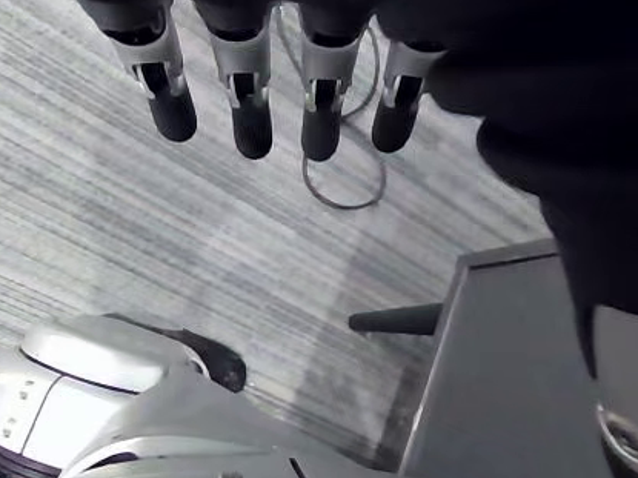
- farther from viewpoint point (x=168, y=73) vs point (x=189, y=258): Point (x=189, y=258).
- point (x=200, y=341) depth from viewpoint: 586 millimetres.
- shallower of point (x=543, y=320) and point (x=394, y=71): Point (x=394, y=71).
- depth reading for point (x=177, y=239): 599 millimetres.
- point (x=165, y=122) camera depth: 153 millimetres.
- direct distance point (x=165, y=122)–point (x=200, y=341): 473 millimetres.
